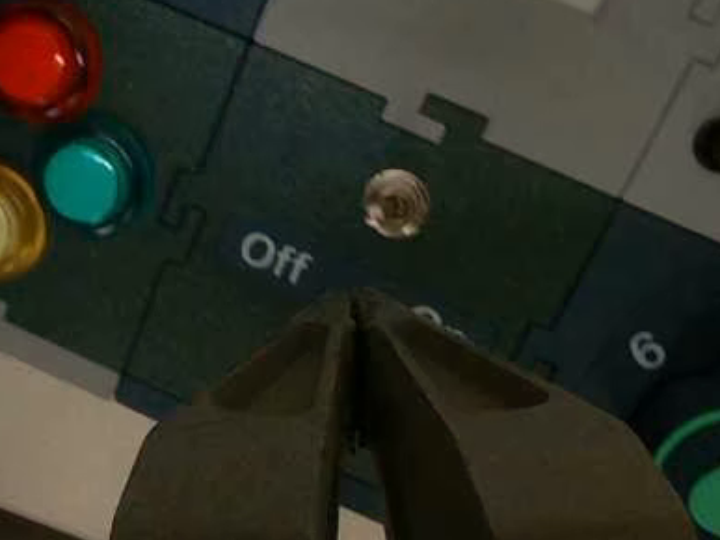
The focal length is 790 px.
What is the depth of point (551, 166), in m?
0.20
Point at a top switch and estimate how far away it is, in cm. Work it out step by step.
Position in the image: (391, 200)
Opposite edges: (396, 168), (396, 239)
Size in the image = 239 - 168 = 71 px
Physical size ~ 1.9 cm
Distance = focal length * physical size / size in the image = 790 * 1.9 / 71 = 21.1 cm
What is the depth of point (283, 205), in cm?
21.3
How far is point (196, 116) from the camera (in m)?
0.21
